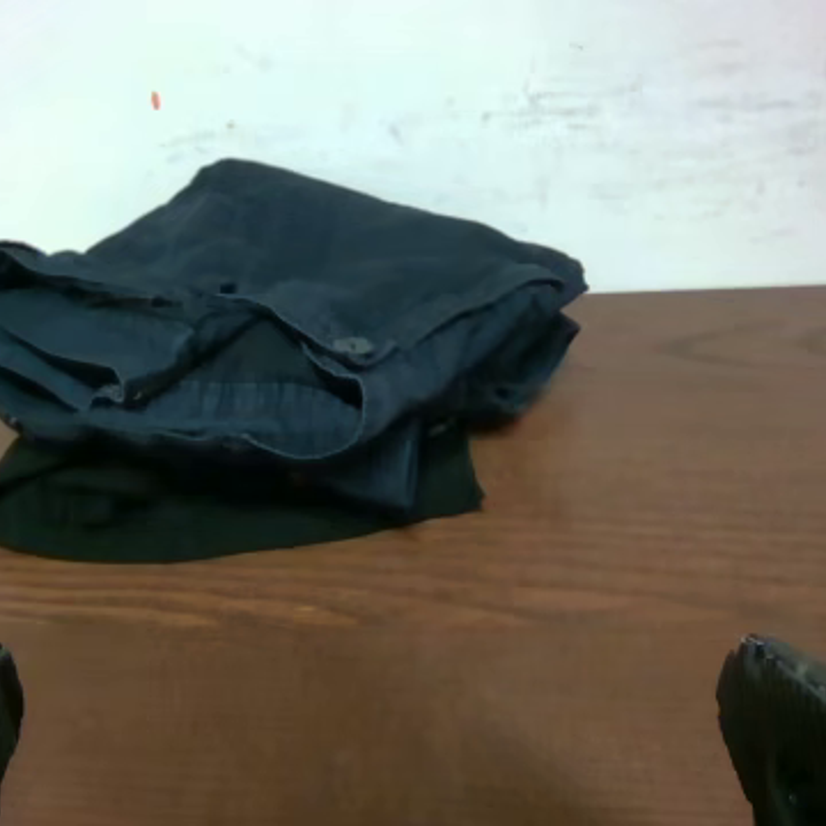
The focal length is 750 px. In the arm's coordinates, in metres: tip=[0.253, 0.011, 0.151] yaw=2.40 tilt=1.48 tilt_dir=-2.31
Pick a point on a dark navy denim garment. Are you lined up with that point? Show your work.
Dark navy denim garment: at (304, 317)
Spot straight below the gripper: below the picture
Error right in the picture: about -0.031 m
Error up in the picture: about 0.234 m
Picture right, in the arm's axes = (cos(yaw), sin(yaw)) = (cos(2.40), sin(2.40)) = (-0.737, 0.675)
Picture up, in the arm's axes = (-sin(yaw), cos(yaw)) = (-0.675, -0.737)
Move = error right * picture right + error up * picture up = -0.031 * (-0.737, 0.675) + 0.234 * (-0.675, -0.737) = (-0.135, -0.193) m
Goal = tip + move = (0.253, 0.011) + (-0.135, -0.193) = (0.118, -0.182) m
Length of the move = sqrt((-0.135)^2 + (-0.193)^2) = 0.236 m
Lined up (within 0.02 m)? 0.236 >= 0.02, so no
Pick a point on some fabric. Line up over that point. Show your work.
Fabric: at (83, 503)
Spot straight below the gripper: below the picture
Error right in the picture: about -0.151 m
Error up in the picture: about 0.232 m
Picture right, in the arm's axes = (cos(yaw), sin(yaw)) = (cos(2.40), sin(2.40)) = (-0.737, 0.675)
Picture up, in the arm's axes = (-sin(yaw), cos(yaw)) = (-0.675, -0.737)
Move = error right * picture right + error up * picture up = -0.151 * (-0.737, 0.675) + 0.232 * (-0.675, -0.737) = (-0.045, -0.273) m
Goal = tip + move = (0.253, 0.011) + (-0.045, -0.273) = (0.208, -0.262) m
Length of the move = sqrt((-0.045)^2 + (-0.273)^2) = 0.277 m
Already lined up (within 0.02 m)? 0.277 >= 0.02, so no
